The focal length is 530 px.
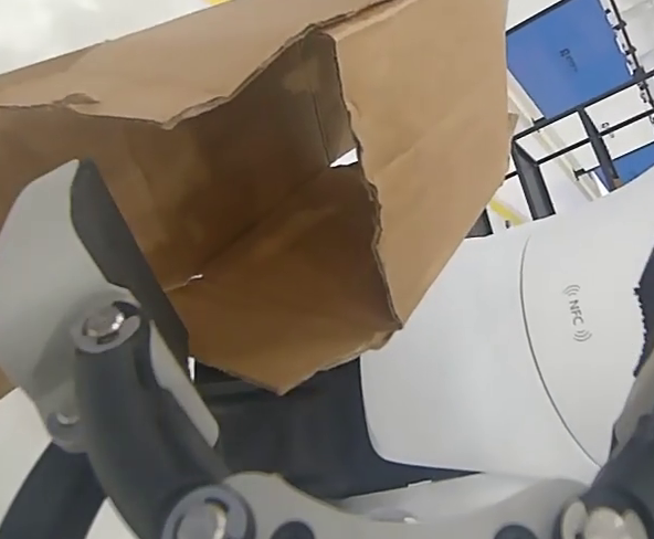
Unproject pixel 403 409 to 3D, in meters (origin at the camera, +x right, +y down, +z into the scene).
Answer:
(0.065, 0.116, 0.461)

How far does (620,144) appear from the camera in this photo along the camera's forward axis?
126.59 inches

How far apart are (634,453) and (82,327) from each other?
0.079m

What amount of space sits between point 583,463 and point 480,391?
0.086m

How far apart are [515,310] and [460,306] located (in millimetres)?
52

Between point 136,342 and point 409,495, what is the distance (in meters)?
0.473

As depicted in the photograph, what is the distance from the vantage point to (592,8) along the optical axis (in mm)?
3279

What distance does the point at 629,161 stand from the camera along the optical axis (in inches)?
124.31

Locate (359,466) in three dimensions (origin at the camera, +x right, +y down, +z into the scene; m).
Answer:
(0.031, 0.177, 0.514)

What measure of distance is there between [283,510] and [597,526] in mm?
35

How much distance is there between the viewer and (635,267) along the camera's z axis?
32.3cm

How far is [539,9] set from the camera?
3.449m

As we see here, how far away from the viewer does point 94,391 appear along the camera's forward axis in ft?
0.251

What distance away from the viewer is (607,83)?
11.843 ft

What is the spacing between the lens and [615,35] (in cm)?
335.5

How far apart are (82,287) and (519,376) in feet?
1.124

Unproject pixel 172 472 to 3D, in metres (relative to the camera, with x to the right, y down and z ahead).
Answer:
(-0.019, 0.025, 0.073)

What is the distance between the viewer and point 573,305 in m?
0.348
